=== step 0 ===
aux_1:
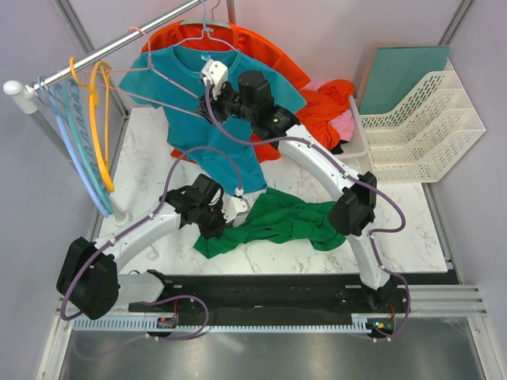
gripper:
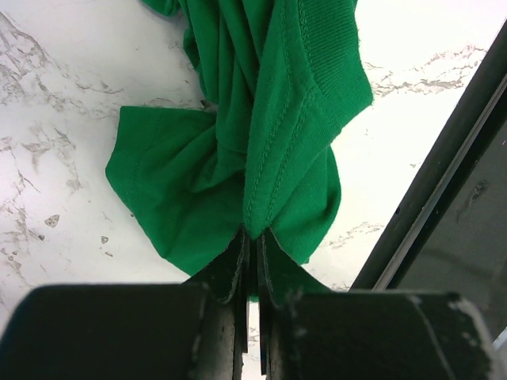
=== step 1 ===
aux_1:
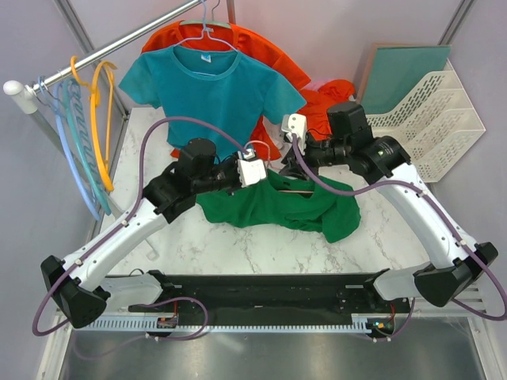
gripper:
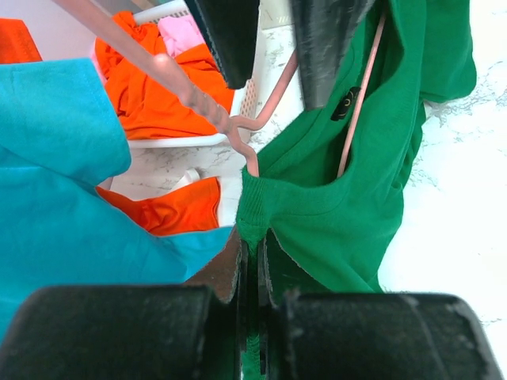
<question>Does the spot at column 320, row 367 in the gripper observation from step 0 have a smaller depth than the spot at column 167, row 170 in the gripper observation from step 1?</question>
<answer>yes</answer>
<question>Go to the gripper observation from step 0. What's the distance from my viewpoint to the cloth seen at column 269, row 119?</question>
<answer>124 mm</answer>
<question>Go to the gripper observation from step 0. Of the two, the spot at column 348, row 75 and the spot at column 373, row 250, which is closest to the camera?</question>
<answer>the spot at column 348, row 75</answer>
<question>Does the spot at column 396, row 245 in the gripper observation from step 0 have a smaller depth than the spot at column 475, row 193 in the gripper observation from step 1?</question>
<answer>yes</answer>
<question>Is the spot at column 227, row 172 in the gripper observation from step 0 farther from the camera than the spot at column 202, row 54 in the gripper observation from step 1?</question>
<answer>no</answer>
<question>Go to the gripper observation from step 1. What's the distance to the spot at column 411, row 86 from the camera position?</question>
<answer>217 mm</answer>
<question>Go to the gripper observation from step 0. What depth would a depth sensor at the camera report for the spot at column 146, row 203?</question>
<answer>175 mm</answer>
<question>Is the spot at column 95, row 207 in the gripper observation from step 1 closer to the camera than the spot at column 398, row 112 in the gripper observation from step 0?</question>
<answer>no</answer>
